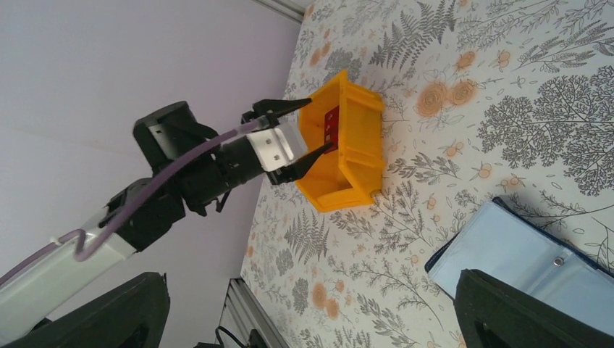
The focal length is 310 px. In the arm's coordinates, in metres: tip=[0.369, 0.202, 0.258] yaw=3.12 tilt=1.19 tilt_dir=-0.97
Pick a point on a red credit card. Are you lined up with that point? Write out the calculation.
Red credit card: at (331, 117)
Going straight down, the gripper lands at: (605, 303)
Error right in the image: about -0.255 m
Error up in the image: about 0.283 m
Image right, in the arm's axes = (cos(yaw), sin(yaw)) = (cos(3.12), sin(3.12)) = (-1.000, 0.022)
Image up, in the arm's axes = (-sin(yaw), cos(yaw)) = (-0.022, -1.000)
Move = error right * image right + error up * image up = -0.255 * (-1.000, 0.022) + 0.283 * (-0.022, -1.000) = (0.249, -0.289) m
Goal = tip + move = (0.369, 0.202) + (0.249, -0.289) = (0.618, -0.087) m
Distance to move = sqrt(0.249^2 + (-0.289)^2) = 0.381 m
Lined up (within 0.02 m)? 0.381 >= 0.02, so no
